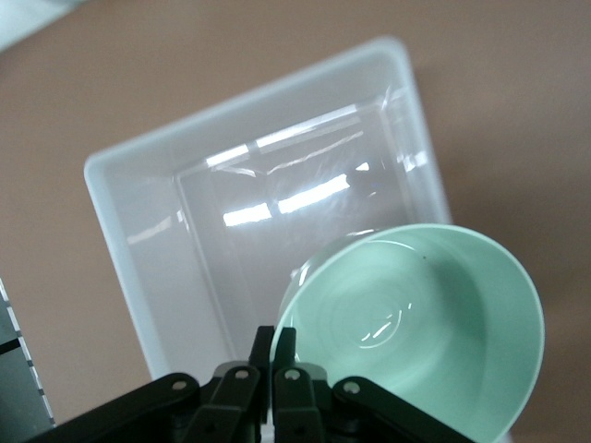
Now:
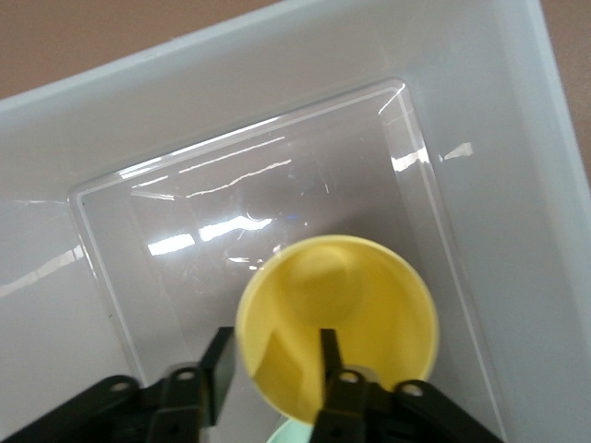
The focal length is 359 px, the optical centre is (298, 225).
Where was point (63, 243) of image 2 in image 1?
[169, 209]
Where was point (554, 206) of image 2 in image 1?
[432, 193]
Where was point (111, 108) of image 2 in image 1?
[194, 133]
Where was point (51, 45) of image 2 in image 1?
[163, 82]
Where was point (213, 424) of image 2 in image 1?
on the gripper
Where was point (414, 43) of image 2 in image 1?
[376, 83]
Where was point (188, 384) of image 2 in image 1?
on the gripper
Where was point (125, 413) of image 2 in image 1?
on the gripper
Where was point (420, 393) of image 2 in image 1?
on the gripper
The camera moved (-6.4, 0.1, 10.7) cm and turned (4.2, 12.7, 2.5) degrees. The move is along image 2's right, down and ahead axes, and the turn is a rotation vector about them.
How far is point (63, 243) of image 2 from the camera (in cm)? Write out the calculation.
Match in image 1: (169, 209)
Lens distortion: small
With the camera's turn undone = (169, 209) rotated by (-4.2, -12.7, -2.5) degrees = (70, 243)
Shift in x = 70 - 63 = 7 px, too small to triangulate
Estimated depth: about 21.9 cm
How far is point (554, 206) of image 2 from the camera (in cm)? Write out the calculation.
Match in image 1: (432, 193)
Lens distortion: small
With the camera's turn undone = (432, 193) rotated by (-4.2, -12.7, -2.5) degrees = (346, 217)
Shift in x = 346 - 554 = -208 px
Pixels from centre = 346 - 298 = 48 px
Depth = (focal length * move right - pixels from centre * move ahead) / shift = (359 * (-6.4) - 48 * 10.7) / (-208) = (-2297.6 - 513.6) / (-208) = -2811.2 / (-208) = 13.5 cm
